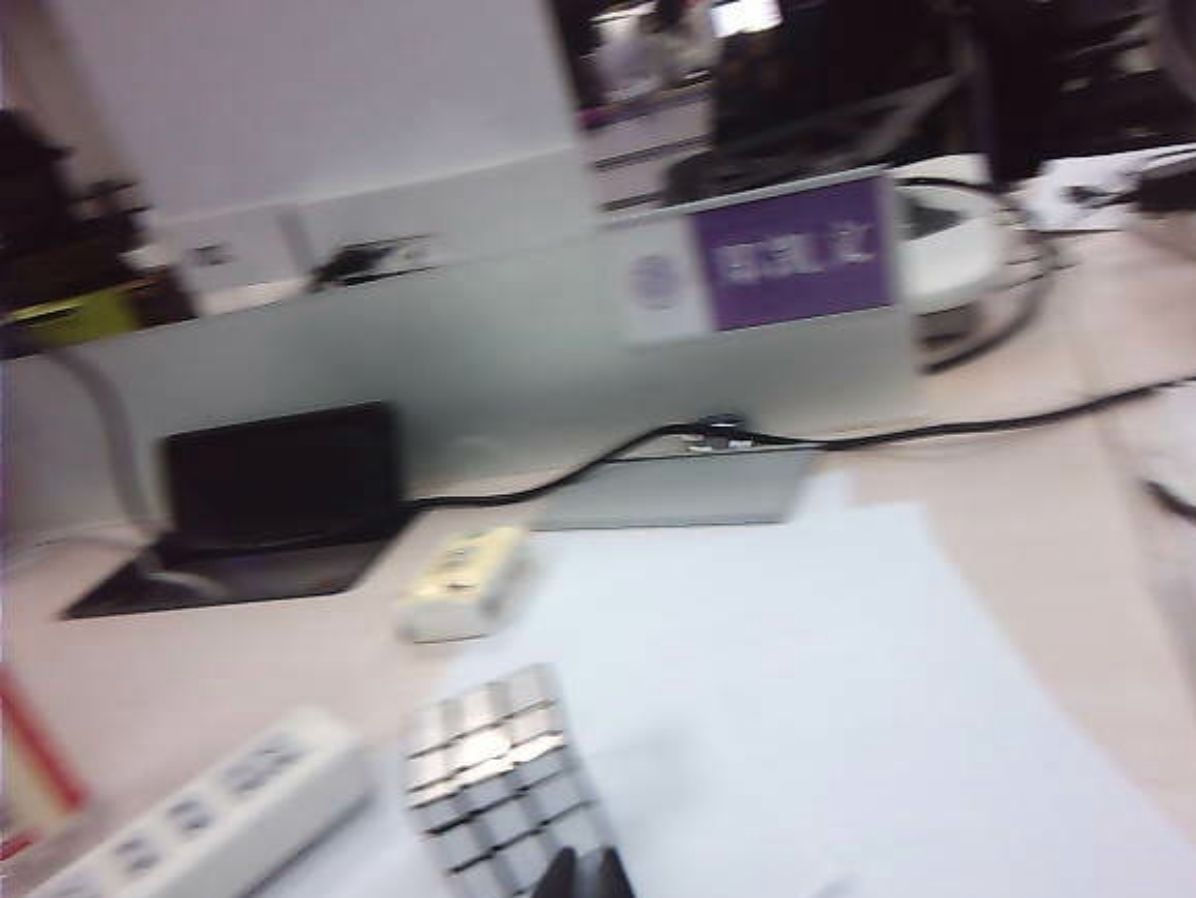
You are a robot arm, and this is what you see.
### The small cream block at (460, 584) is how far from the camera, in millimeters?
Approx. 536 millimeters

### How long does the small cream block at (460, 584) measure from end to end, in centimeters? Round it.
Approx. 9 centimeters

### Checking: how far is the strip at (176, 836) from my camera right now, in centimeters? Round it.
Approx. 39 centimeters

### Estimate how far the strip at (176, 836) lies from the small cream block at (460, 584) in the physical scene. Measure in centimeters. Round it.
Approx. 19 centimeters

